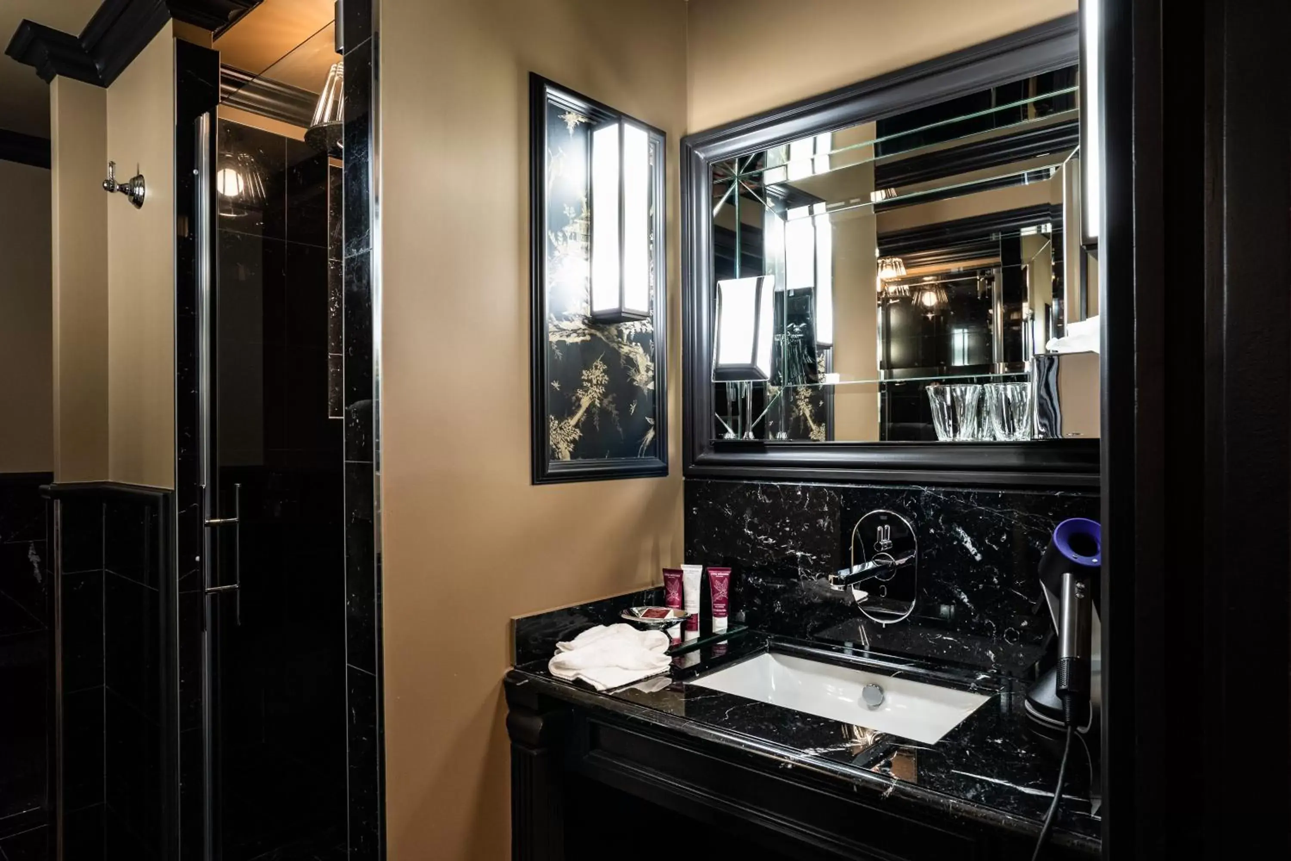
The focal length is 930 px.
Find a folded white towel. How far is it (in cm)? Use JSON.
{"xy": [611, 656], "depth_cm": 133.1}
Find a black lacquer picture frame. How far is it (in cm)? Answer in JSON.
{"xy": [564, 337], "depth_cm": 144.7}
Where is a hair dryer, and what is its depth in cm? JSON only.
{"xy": [1070, 624], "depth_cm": 105.5}
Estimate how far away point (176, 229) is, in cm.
160.3
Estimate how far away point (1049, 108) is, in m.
1.29
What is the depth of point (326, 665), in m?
1.86
